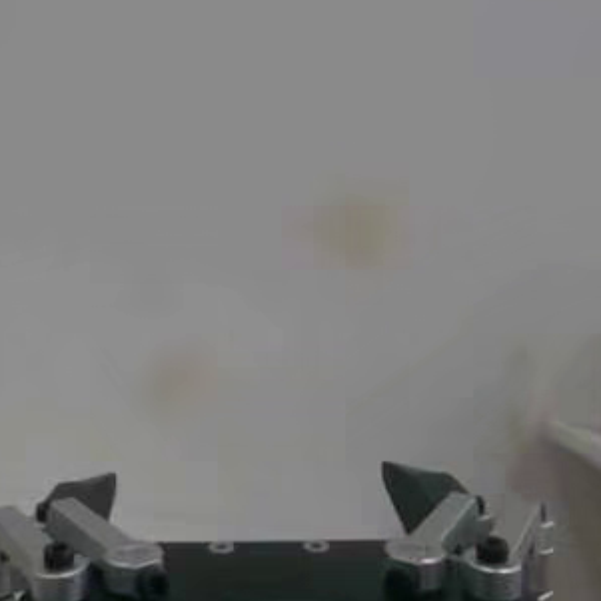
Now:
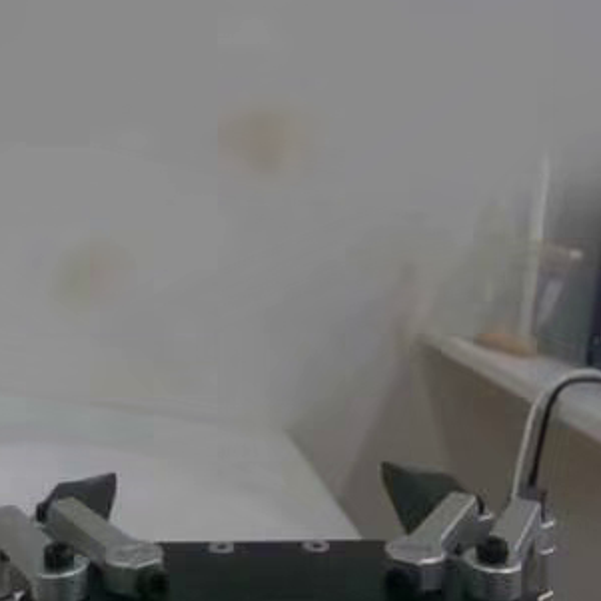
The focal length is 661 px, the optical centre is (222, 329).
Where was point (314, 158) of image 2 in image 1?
[409, 242]
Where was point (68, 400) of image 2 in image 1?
[156, 512]
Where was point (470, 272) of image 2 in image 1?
[595, 354]
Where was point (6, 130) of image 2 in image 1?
[87, 236]
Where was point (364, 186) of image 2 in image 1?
[466, 268]
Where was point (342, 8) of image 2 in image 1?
[430, 84]
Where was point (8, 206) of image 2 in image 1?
[90, 312]
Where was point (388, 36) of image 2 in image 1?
[482, 108]
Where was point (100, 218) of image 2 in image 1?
[184, 319]
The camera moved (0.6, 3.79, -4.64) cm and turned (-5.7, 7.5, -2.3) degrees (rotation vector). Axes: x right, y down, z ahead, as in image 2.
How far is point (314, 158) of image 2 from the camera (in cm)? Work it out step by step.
Match in image 1: (409, 242)
Lens distortion: small
Corrected for the turn = (409, 242) rotated by (5.7, -7.5, 2.3) degrees = (325, 183)
Shift in y = 183 - 158 = 25 px
Pixels from centre = 183 - 329 = -146 px
Depth = (focal length * move down - pixels from centre * move ahead) / shift = (661 * 3.79 - (-146) * (-4.64)) / 25 = (2505.19 - 677.44) / 25 = 1827.75 / 25 = 73.1 cm
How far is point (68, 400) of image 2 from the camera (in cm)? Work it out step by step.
Match in image 1: (156, 512)
Lens distortion: small
Corrected for the turn = (156, 512) rotated by (5.7, -7.5, 2.3) degrees = (63, 442)
Shift in y = 442 - 400 = 42 px
Pixels from centre = 442 - 329 = 113 px
Depth = (focal length * move down - pixels from centre * move ahead) / shift = (661 * 3.79 - 113 * (-4.64)) / 42 = (2505.19 - (-524.32)) / 42 = 3029.51 / 42 = 72.1 cm
